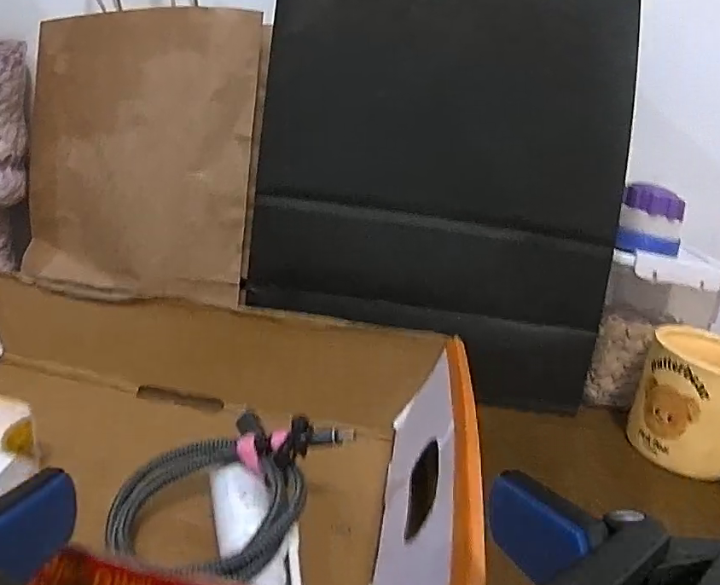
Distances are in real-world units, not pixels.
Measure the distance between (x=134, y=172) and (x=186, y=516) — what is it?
292 mm

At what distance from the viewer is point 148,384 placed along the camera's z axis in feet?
1.297

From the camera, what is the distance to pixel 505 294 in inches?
17.17

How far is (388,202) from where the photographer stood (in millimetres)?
427

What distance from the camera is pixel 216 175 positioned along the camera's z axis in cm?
47.1

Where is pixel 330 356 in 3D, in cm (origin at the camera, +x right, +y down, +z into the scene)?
(-1.7, 3.8, 37.4)

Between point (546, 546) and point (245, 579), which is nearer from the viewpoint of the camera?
point (546, 546)

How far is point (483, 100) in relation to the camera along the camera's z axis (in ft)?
1.333

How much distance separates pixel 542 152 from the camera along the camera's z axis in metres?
0.411

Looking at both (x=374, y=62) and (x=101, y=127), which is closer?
(x=374, y=62)

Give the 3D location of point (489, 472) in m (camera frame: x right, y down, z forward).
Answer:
(0.079, 0.106, 0.364)

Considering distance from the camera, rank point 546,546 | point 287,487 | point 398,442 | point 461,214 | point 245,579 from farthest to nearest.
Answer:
point 461,214, point 398,442, point 287,487, point 245,579, point 546,546

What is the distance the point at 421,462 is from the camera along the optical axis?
29.2 cm

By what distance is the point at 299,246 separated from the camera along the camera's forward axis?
0.437 m

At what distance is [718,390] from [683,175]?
244mm

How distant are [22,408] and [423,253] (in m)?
0.274

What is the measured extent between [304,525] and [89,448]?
0.132m

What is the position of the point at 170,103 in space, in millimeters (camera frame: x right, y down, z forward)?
(-144, -148, 462)

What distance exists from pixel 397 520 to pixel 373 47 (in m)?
0.297

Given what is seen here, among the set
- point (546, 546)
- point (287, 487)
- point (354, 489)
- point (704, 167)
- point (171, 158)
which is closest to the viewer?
point (546, 546)

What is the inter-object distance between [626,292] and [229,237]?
0.303 m

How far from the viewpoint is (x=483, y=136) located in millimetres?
412
